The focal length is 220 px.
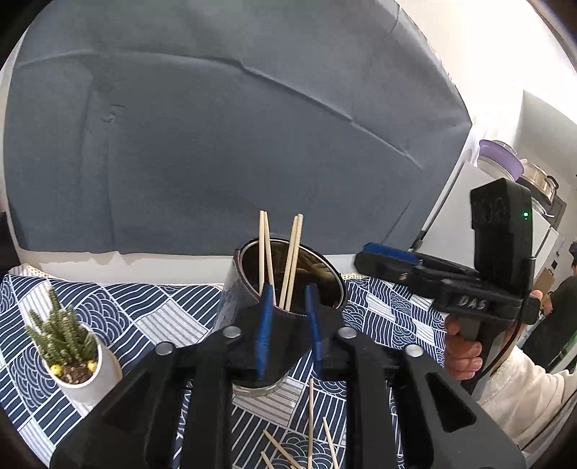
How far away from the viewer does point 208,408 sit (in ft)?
0.142

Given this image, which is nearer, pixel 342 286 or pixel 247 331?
pixel 247 331

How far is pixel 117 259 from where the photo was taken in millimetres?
297

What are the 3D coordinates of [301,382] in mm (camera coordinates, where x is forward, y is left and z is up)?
(254, -19, -200)

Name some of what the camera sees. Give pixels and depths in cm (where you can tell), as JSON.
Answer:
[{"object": "dark metal cup", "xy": [321, 281]}, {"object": "blue wave-patterned tablecloth", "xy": [144, 318], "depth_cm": 23.3}, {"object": "small potted succulent", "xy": [69, 346]}]

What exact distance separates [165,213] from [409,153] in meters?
0.549

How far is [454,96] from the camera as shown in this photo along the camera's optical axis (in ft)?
1.371

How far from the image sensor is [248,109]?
0.864 ft

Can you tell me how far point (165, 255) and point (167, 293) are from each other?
84mm

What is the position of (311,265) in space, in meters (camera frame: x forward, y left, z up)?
(0.233, -0.025, -0.032)

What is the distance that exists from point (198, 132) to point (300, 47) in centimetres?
18.9

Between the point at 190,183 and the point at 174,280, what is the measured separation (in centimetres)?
18.8

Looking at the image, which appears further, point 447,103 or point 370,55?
point 447,103

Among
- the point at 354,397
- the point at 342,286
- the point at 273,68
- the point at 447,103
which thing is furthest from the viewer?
the point at 447,103

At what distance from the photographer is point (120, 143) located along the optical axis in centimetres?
20.7

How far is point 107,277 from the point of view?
0.978ft

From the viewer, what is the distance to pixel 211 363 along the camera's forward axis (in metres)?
0.061

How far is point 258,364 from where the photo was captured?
6.7 cm
